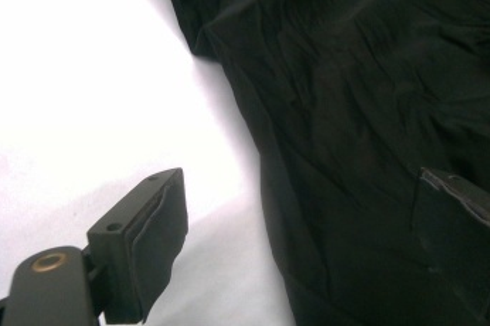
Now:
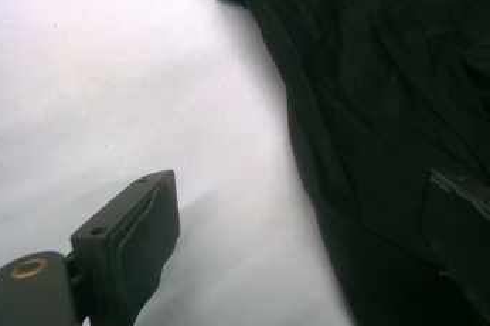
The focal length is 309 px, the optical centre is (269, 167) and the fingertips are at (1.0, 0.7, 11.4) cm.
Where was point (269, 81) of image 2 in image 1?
[242, 142]
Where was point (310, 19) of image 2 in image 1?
[284, 80]
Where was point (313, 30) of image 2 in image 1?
[287, 91]
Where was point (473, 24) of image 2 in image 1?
[441, 81]
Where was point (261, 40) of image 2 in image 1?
[233, 101]
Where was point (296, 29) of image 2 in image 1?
[269, 90]
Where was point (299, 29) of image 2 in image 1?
[272, 91]
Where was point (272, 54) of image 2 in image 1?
[245, 118]
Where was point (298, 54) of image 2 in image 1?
[269, 118]
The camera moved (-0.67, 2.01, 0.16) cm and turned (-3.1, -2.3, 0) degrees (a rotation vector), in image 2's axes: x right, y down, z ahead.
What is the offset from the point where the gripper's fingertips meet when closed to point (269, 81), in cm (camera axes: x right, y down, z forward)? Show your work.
In image 1: (242, 142)
Lens distortion: small
Corrected for the turn = (242, 142) rotated by (3.1, 2.3, 0) degrees = (254, 125)
Shift in y = 125 - 81 = 44 px
Pixels from centre = 125 - 167 = -42 px
Depth = (focal length * move down - pixels from centre * move ahead) / shift = (309 * 2.01 - (-42) * 0.16) / 44 = (621.09 - (-6.72)) / 44 = 627.81 / 44 = 14.3 cm
Right of the camera = (x - centre x) * depth / focal length = (269 - 269) * 14.3 / 309 = 0.0 cm
Down from the camera = (y - centre y) * depth / focal length = (81 - 167) * 14.3 / 309 = -4.0 cm
From the fingertips = (right, down, depth) - fingertips = (0.0, -4.0, 14.3) - (1.0, 0.7, 11.4) = (-1.0, -4.7, 2.9) cm
If I closed now, would that point be between the fingertips? no
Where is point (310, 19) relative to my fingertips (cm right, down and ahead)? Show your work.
In image 1: (284, 80)
Lens distortion: small
Corrected for the turn = (284, 80) rotated by (3.1, 2.3, 0) degrees = (297, 61)
Shift in y = 61 - 19 = 42 px
Pixels from centre = 61 - 167 = -106 px
Depth = (focal length * move down - pixels from centre * move ahead) / shift = (309 * 2.01 - (-106) * 0.16) / 42 = (621.09 - (-16.96)) / 42 = 638.05 / 42 = 15.2 cm
Right of the camera = (x - centre x) * depth / focal length = (310 - 269) * 15.2 / 309 = 2.0 cm
Down from the camera = (y - centre y) * depth / focal length = (19 - 167) * 15.2 / 309 = -7.3 cm
From the fingertips = (right, down, depth) - fingertips = (2.0, -7.3, 15.2) - (1.0, 0.7, 11.4) = (1.0, -8.0, 3.8) cm
If I closed now, would that point be between the fingertips? no
